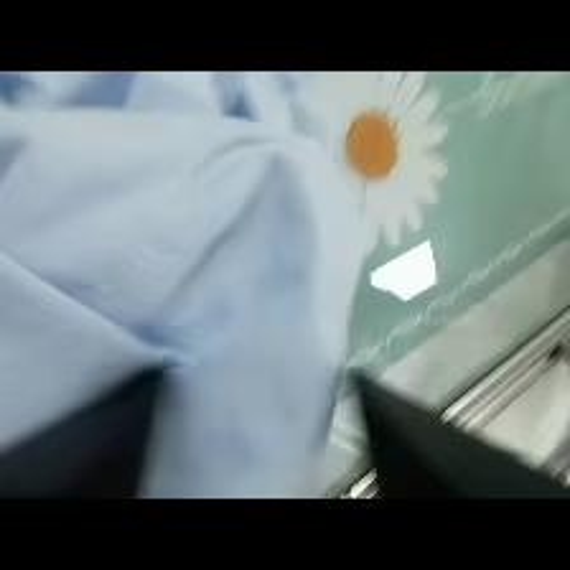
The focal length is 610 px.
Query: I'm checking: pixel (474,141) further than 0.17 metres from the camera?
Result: Yes
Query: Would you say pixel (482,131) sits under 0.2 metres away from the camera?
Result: No
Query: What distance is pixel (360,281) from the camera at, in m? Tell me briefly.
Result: Around 0.349 metres.
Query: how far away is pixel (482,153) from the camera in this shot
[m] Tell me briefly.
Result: That's 0.398 metres.
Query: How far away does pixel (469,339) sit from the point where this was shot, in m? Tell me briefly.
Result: Pixel (469,339) sits about 0.411 metres away.
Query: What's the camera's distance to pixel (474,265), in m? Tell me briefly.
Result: Pixel (474,265) sits about 0.405 metres away.
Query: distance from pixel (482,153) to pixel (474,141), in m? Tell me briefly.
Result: ~0.011 metres
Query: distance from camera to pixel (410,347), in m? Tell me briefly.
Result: It's about 0.379 metres away.
